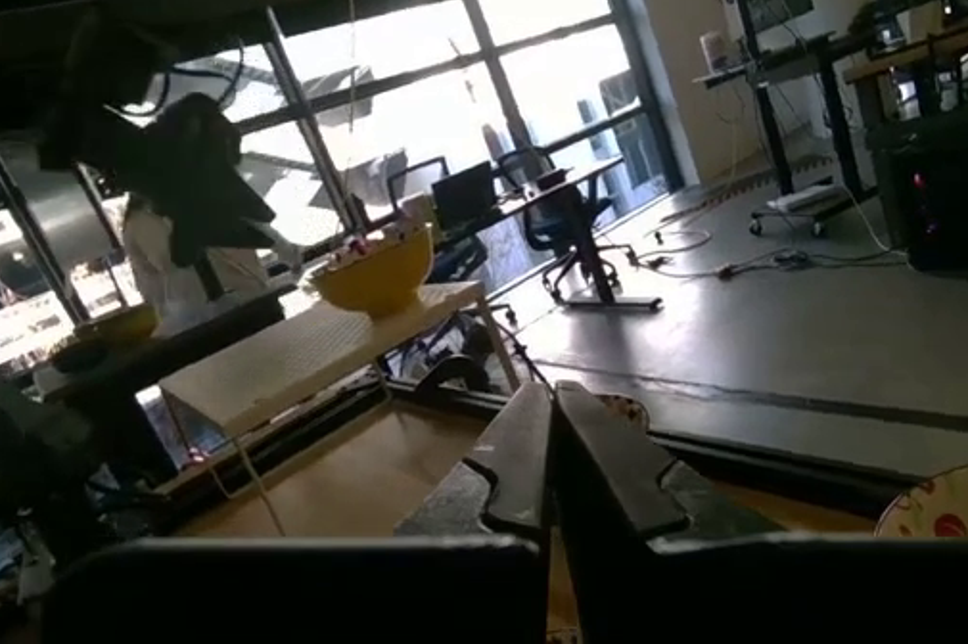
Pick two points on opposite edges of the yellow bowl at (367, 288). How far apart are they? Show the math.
Physical size ≈ 9.4 cm
Edges: (330, 303), (433, 259)
Apparent size = sqrt((433 - 330)^2 + (303 - 259)^2) = 112 px
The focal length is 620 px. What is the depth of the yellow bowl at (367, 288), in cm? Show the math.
Depth = focal length * physical size / apparent size = 620 * 9.4 / 112 = 52.0 cm
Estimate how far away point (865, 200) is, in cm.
336.5
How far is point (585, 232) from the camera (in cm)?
360.6
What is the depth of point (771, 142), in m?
3.821
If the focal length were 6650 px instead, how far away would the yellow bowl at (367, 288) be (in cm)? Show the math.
Depth = focal length * physical size / apparent size = 6650 * 9.4 / 112 = 558.1 cm
